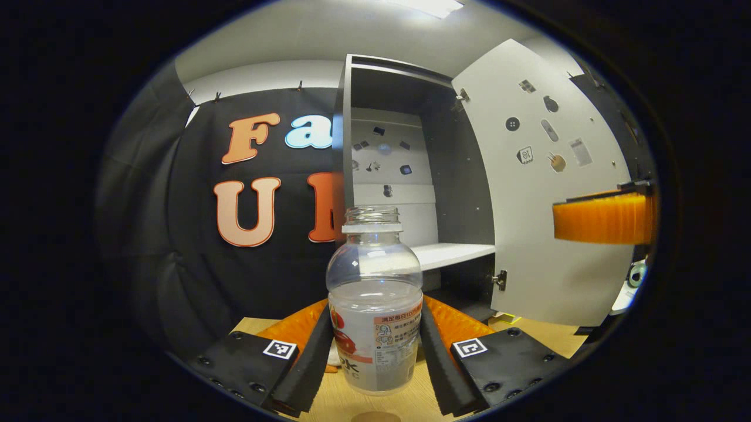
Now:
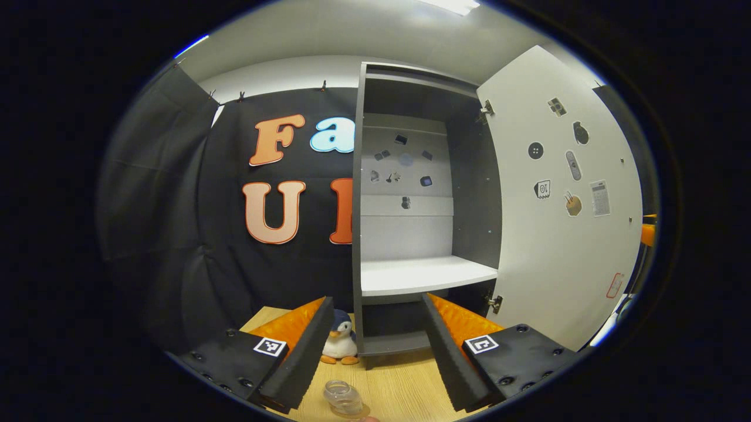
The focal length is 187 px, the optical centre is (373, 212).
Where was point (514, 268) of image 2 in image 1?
[512, 237]
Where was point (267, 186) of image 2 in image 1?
[240, 184]
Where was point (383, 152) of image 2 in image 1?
[362, 142]
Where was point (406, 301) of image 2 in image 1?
hidden
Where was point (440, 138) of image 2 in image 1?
[416, 130]
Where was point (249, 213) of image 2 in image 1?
[220, 215]
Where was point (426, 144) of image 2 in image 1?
[403, 135]
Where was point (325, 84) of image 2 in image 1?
[301, 84]
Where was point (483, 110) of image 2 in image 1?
[459, 97]
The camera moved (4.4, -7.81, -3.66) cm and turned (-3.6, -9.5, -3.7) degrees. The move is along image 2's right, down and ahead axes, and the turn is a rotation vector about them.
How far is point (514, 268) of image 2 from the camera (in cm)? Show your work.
Same point in image 1: (512, 237)
Lens distortion: too large to triangulate
Estimated depth ≈ 32.3 cm
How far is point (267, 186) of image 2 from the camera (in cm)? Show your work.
Same point in image 1: (240, 184)
Lens distortion: too large to triangulate
Estimated depth ≈ 77.6 cm
